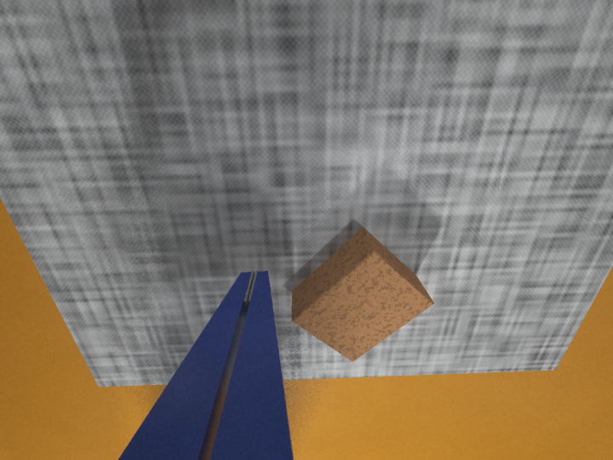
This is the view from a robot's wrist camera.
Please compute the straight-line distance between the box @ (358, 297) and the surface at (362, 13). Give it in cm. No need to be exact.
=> 14
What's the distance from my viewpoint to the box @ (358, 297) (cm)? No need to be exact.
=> 16
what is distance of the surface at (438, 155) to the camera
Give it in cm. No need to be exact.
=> 15
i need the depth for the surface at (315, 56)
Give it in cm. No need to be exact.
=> 13
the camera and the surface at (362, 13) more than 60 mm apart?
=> yes
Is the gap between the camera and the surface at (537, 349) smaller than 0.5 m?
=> yes
